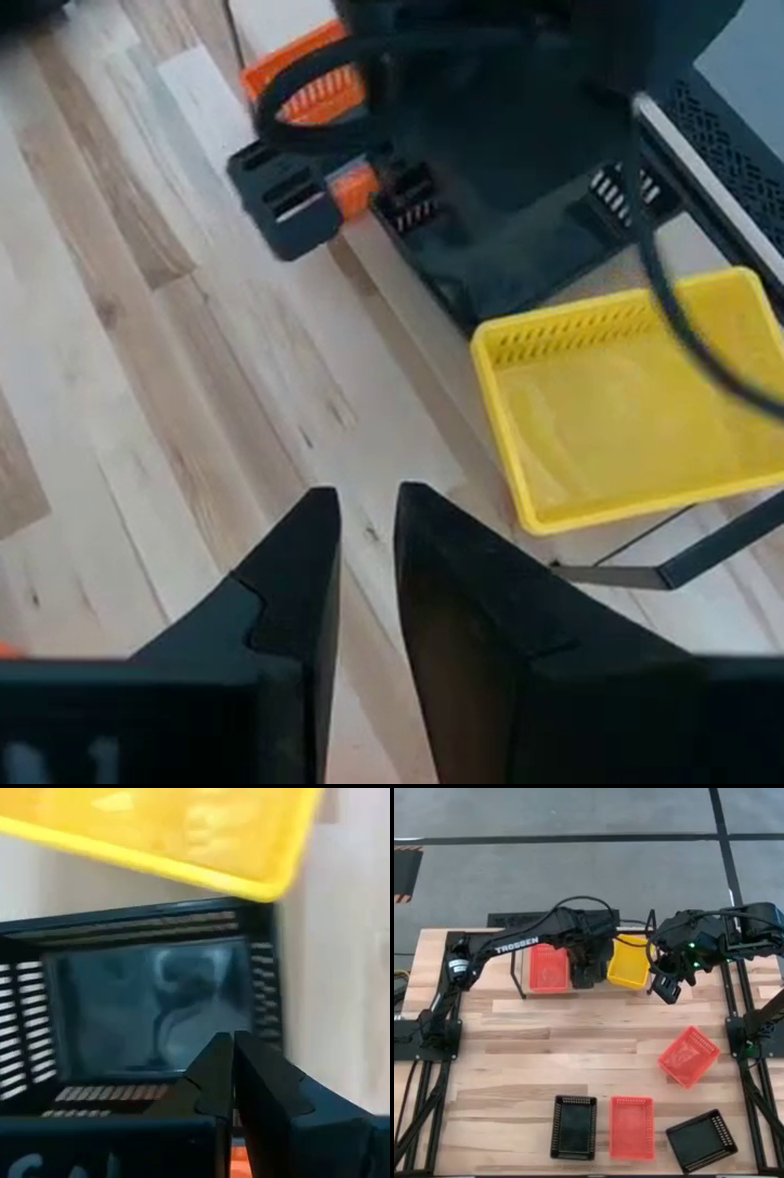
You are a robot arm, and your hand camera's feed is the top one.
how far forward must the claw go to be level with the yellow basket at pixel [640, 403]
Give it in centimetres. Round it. 29 centimetres
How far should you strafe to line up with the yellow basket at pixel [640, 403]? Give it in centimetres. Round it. right by 19 centimetres
